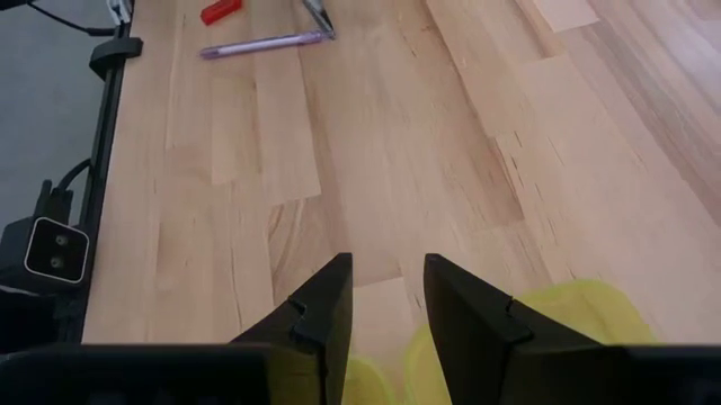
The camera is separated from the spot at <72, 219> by 31 centimeters.
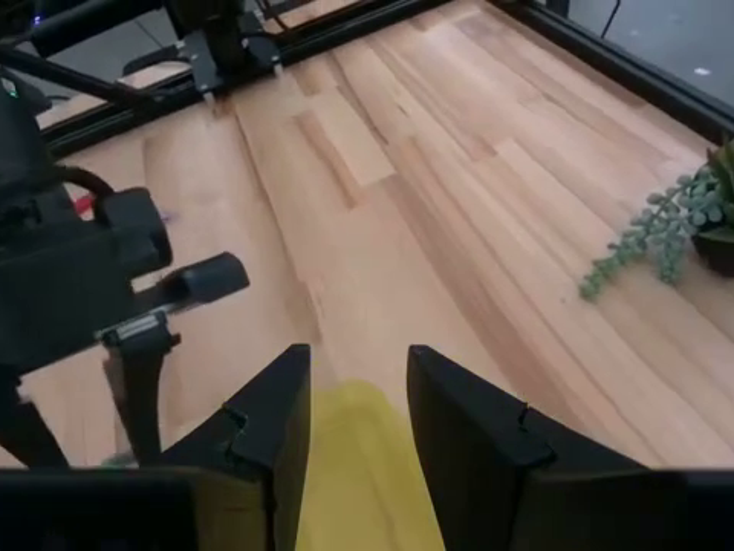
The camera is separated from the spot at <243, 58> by 70 centimeters.
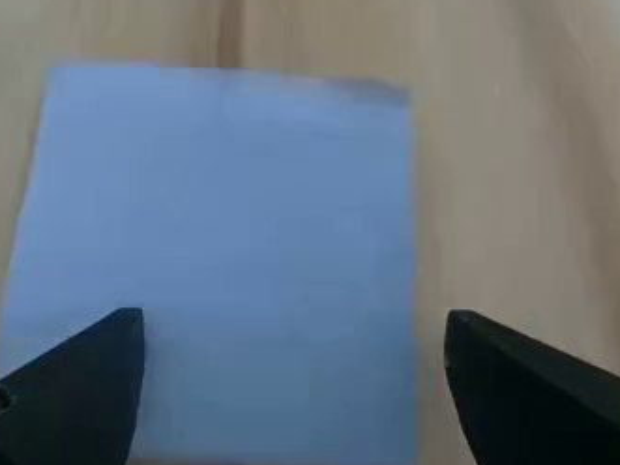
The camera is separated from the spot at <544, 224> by 14 centimeters.
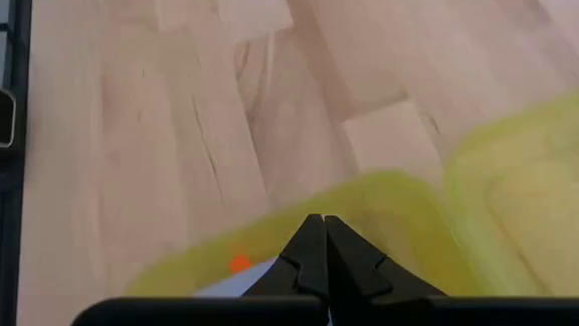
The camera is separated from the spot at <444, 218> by 16 centimeters.
